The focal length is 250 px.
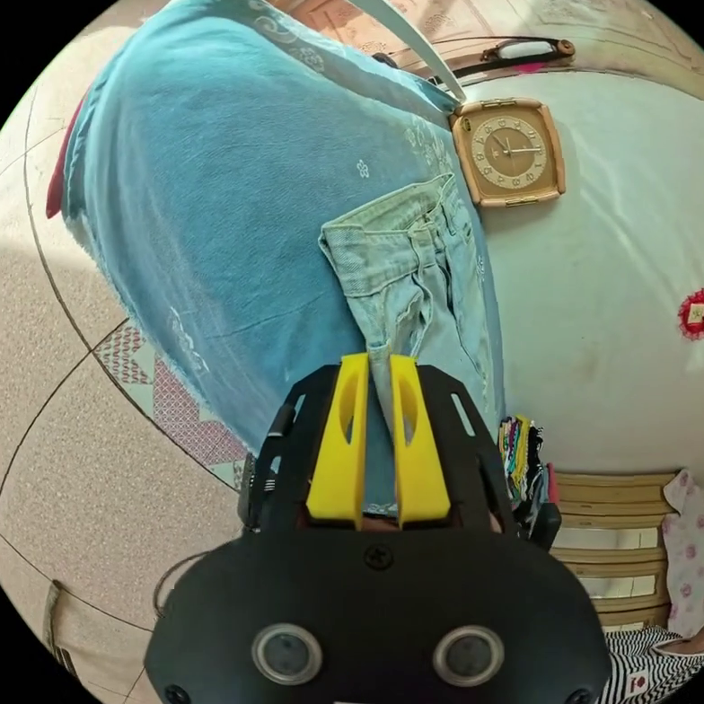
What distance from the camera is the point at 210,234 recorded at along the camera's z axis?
17.6cm

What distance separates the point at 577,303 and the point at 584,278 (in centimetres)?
14.7

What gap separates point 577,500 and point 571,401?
107.8 centimetres

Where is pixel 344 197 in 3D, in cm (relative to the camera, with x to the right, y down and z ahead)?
(-1.3, -19.2, 28.3)

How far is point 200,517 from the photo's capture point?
27.88 inches

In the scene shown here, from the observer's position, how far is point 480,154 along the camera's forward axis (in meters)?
0.779

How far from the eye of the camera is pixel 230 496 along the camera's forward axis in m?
0.811

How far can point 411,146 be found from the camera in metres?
0.459

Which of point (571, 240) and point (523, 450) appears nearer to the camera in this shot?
point (571, 240)

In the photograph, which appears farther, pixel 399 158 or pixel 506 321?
pixel 506 321

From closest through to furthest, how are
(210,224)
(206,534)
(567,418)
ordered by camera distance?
(210,224), (206,534), (567,418)

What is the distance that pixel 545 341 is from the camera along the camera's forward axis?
121.1cm

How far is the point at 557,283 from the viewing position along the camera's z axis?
1004 mm

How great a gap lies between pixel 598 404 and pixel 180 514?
7.706 feet

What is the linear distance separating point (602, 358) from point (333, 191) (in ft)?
5.534

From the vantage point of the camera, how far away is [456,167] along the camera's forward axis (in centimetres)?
75.8

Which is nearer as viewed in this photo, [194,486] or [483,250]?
[194,486]

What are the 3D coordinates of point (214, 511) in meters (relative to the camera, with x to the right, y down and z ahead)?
(-0.530, 0.574, 0.750)

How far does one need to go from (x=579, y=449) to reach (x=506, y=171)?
2.101m

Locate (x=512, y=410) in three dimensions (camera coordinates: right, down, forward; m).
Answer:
(1.214, 0.438, 1.639)

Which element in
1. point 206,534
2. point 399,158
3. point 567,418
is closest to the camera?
point 399,158

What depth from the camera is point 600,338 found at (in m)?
0.983

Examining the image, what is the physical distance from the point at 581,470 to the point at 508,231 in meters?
2.204
